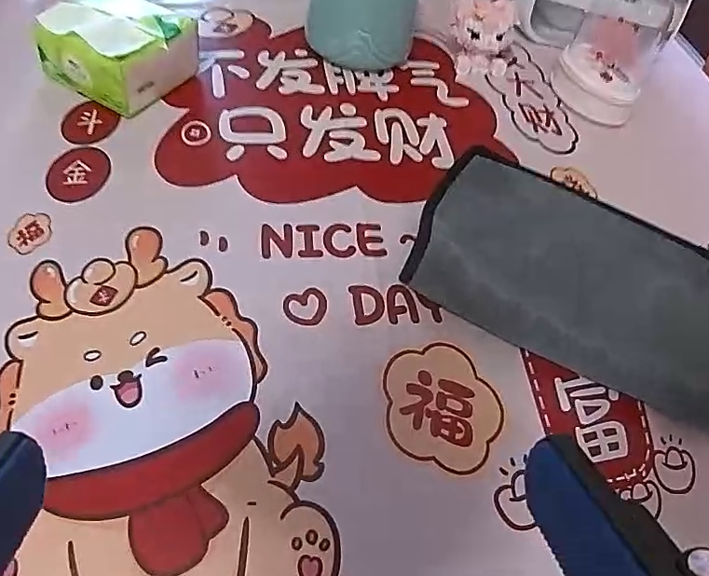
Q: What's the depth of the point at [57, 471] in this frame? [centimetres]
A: Around 29.4 cm.
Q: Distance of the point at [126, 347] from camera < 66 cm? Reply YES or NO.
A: YES.
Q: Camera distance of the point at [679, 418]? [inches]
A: Around 15.0 in.
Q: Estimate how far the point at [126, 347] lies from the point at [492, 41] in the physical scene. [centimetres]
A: Around 47.3 cm.
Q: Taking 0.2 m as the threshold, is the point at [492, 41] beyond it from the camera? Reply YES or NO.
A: YES.
